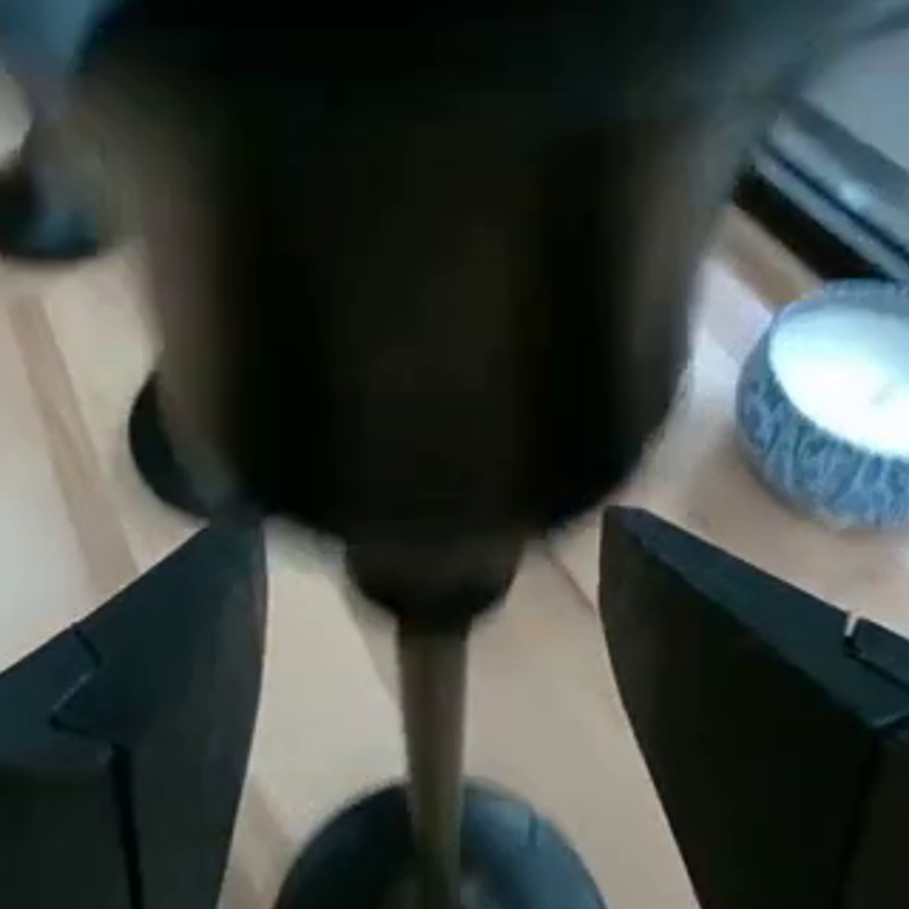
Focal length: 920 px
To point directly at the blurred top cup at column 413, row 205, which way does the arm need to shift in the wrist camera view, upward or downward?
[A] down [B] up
B
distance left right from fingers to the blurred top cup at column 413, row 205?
Left by 0.7cm.
